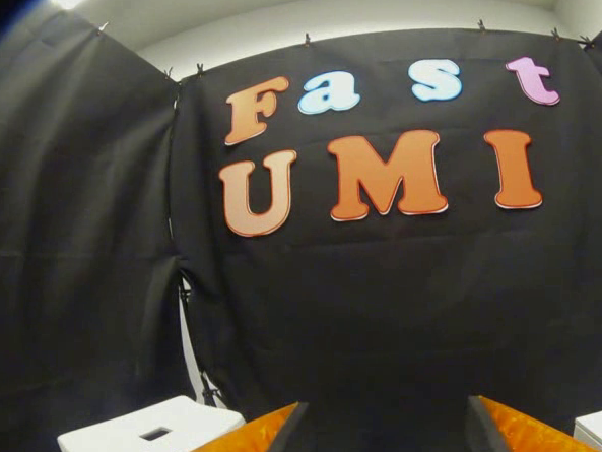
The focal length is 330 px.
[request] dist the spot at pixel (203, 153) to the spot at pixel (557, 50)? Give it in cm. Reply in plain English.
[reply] Around 161 centimetres, point to point.
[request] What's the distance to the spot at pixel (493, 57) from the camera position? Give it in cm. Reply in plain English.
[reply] 102 centimetres or so.
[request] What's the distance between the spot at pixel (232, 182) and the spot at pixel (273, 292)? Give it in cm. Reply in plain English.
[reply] That's roughly 51 centimetres.
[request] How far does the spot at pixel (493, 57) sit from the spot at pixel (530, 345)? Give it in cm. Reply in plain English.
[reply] About 127 centimetres, straight-line.
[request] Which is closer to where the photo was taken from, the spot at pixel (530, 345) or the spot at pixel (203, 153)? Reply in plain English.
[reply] Should be the spot at pixel (530, 345).
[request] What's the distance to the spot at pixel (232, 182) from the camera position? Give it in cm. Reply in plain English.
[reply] 130 centimetres from the camera.
